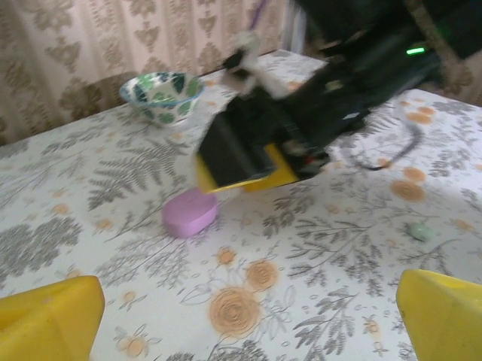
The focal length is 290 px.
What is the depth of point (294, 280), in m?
0.263
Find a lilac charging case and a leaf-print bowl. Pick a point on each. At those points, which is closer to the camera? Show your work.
Lilac charging case: at (191, 210), depth ≈ 28.9 cm
Leaf-print bowl: at (164, 95), depth ≈ 49.1 cm
Depths: 28.9 < 49.1
Answer: lilac charging case
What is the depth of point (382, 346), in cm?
22.2
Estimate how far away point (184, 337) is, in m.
0.223
